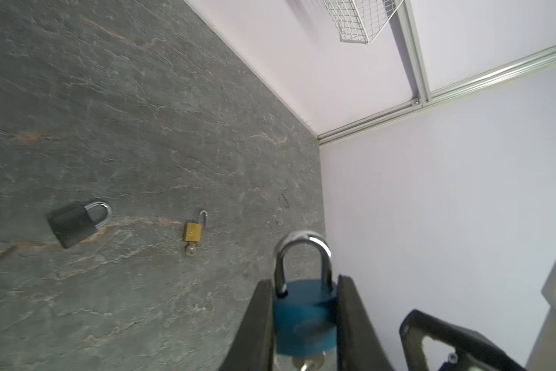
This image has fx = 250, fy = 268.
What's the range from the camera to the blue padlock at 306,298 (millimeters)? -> 80 mm.
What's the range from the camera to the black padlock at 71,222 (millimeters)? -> 251 mm.
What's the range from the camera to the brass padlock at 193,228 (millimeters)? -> 372 mm.
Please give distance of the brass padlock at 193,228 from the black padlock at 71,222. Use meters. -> 0.147 m.
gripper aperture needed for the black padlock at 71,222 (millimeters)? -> 36 mm.
